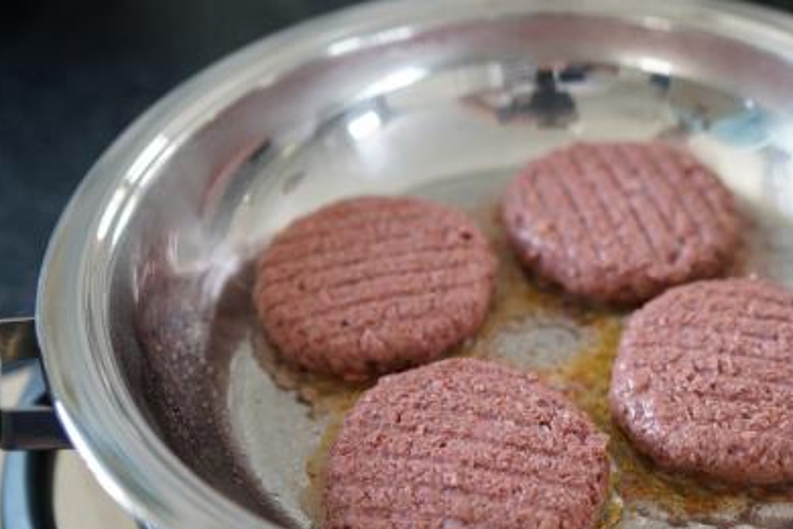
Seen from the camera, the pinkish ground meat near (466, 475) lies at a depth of 57.8 centimeters.
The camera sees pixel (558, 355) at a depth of 65.5 centimeters.
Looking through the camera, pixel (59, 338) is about 54.2 centimeters away.
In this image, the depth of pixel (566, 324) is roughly 66.8 centimeters.
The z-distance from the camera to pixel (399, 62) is 71.5 centimeters.
